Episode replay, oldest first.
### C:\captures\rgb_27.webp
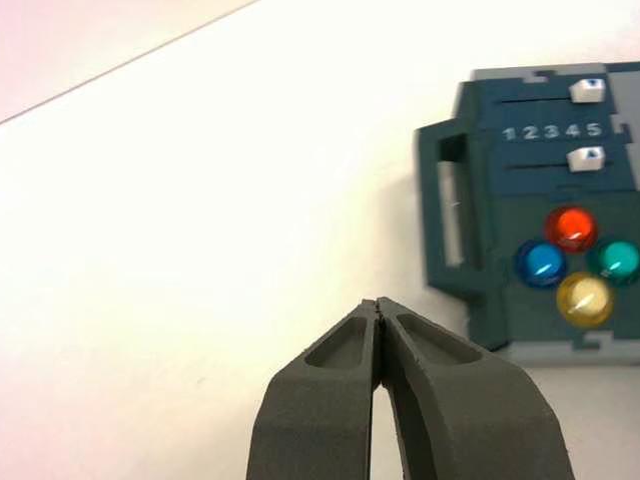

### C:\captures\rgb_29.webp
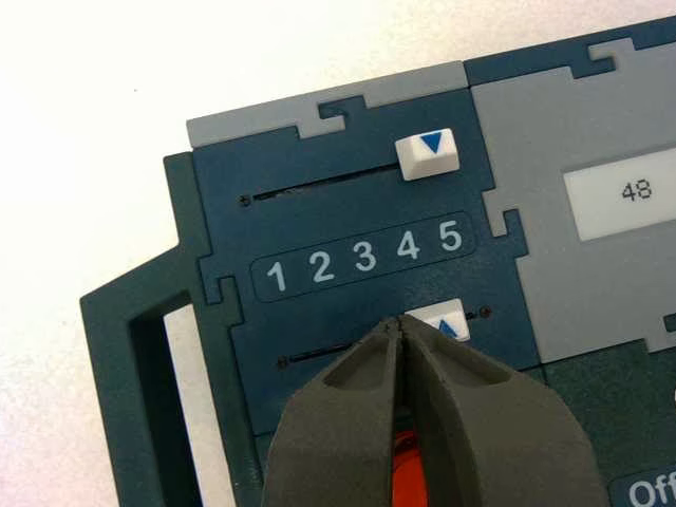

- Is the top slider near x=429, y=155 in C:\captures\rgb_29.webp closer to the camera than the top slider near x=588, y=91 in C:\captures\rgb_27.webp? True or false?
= true
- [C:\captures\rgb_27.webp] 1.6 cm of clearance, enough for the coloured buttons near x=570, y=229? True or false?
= false
